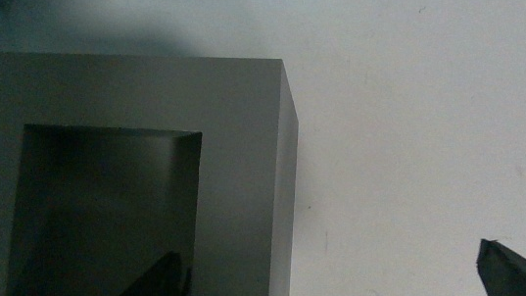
quick check: the square-hole cube at column 242, row 172 left or right of the tool tip
Left.
How far forward along the gripper's pointing direction does the square-hole cube at column 242, row 172 sit relative to the gripper's fingertips (centimeters)?
1.3 cm.
Looking at the wrist feed, should the fingers be moved up or down to point at the square-hole cube at column 242, row 172?
Up.
